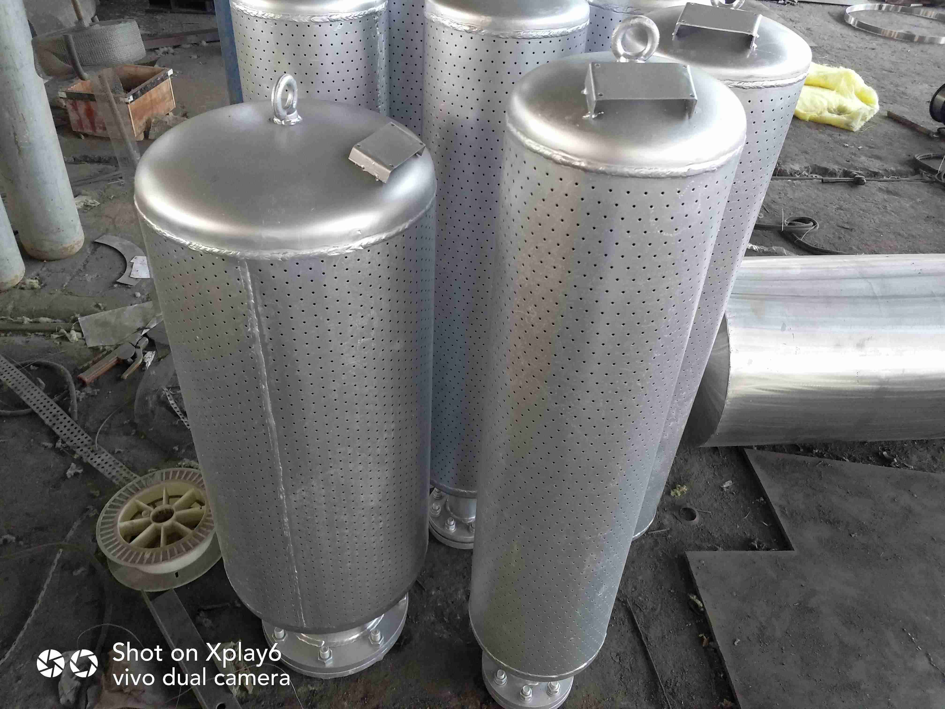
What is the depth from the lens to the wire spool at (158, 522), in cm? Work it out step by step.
Edges: (141, 476), (171, 589)
True size across the line of sight: about 29.7 cm
Apparent size = sqrt((171 - 141)^2 + (589 - 476)^2) = 117 px
Focal length: about 680 px
Distance = focal length * true size / apparent size = 680 * 29.7 / 117 = 172.6 cm
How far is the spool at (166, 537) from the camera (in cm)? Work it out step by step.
Edges: (140, 476), (170, 589)
True size across the line of sight: about 29.6 cm
Apparent size = sqrt((170 - 140)^2 + (589 - 476)^2) = 117 px
Distance = focal length * true size / apparent size = 680 * 29.6 / 117 = 172.0 cm
